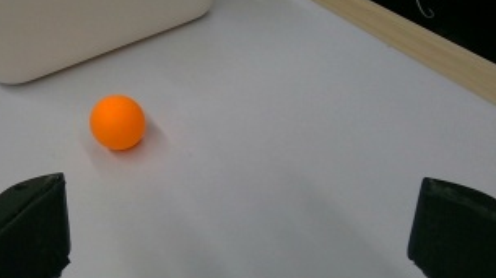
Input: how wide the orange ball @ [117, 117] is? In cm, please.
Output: Around 3.9 cm, I'd say.
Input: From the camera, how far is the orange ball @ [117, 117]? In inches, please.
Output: 9.7 in, roughly.
